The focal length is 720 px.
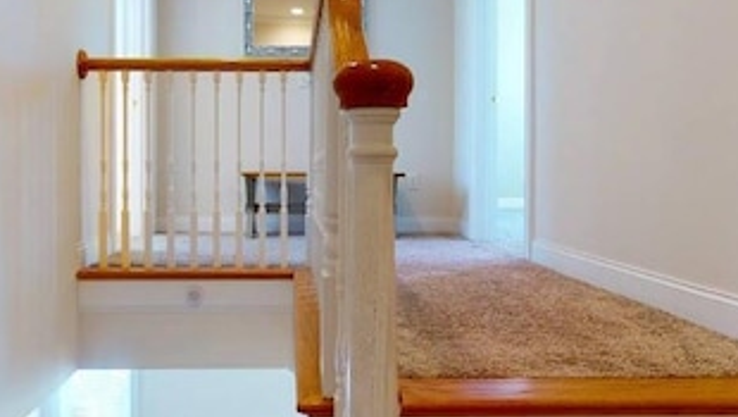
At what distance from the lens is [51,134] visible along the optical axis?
8.32 feet

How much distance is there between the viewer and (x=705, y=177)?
6.82ft

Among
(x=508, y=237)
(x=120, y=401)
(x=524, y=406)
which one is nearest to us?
(x=524, y=406)

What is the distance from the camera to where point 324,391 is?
4.42 ft

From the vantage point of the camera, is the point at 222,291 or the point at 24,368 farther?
the point at 222,291

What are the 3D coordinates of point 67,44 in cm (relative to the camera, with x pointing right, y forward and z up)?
(-121, 274, 66)

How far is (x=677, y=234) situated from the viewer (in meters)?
2.23

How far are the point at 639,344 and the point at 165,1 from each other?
3902 millimetres

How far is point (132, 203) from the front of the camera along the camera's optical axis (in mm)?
4088

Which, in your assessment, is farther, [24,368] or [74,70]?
[74,70]

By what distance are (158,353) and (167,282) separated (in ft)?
0.99

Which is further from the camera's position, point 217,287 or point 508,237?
point 508,237

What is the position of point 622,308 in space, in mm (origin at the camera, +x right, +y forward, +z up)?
(767, 2323, -302)

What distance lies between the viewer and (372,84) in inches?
36.5

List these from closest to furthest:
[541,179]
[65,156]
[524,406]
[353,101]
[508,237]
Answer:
[353,101], [524,406], [65,156], [541,179], [508,237]

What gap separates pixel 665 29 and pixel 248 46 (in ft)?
10.2

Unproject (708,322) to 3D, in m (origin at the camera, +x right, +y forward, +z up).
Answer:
(0.91, 2.08, -0.31)

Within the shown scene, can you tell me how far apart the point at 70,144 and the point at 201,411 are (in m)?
3.54

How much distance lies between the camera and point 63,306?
107 inches

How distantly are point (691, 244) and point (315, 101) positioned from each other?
1.15 meters

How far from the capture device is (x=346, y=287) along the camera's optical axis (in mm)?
1027

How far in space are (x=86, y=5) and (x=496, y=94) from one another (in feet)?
7.92

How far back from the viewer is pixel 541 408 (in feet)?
4.70
